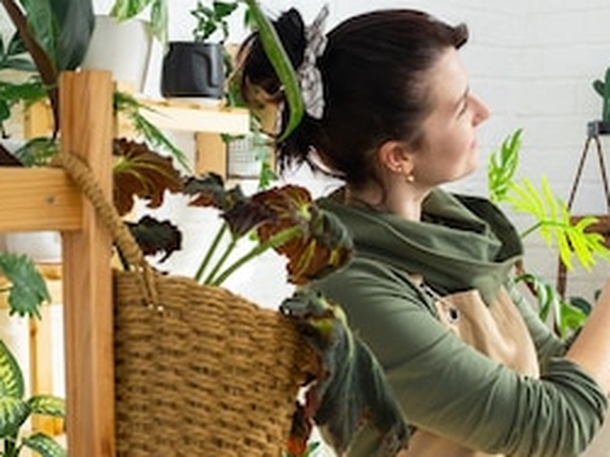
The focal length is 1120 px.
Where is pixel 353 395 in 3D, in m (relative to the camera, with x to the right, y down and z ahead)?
(0.03, 0.11, 0.72)

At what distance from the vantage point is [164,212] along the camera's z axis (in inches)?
80.2

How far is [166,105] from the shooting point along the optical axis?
171cm

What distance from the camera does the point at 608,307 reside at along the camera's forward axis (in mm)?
1318

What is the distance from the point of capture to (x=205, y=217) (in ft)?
6.97

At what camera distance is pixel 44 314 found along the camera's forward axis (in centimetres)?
182

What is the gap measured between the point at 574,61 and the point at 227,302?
7.24 feet

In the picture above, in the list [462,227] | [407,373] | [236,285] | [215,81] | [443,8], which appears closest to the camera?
[407,373]

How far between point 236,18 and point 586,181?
41.8 inches

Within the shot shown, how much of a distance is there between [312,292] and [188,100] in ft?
3.64

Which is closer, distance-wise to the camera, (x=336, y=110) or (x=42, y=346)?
(x=336, y=110)

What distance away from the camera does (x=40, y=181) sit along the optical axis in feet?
2.25

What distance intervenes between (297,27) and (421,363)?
38cm

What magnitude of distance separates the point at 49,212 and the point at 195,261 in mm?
1403

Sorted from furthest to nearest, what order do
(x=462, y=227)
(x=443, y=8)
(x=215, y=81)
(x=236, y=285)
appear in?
(x=443, y=8), (x=236, y=285), (x=215, y=81), (x=462, y=227)

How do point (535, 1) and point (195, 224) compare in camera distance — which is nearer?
point (195, 224)

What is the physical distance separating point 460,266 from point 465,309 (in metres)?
0.05

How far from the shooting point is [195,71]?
1.77 m

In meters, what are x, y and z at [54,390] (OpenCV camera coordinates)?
(-0.42, 0.27, 1.88)

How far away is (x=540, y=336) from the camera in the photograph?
4.79ft

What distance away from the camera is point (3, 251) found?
159 centimetres

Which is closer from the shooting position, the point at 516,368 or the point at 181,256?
the point at 516,368

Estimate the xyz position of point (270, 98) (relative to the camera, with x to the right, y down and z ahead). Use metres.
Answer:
(-0.04, -0.14, 1.24)
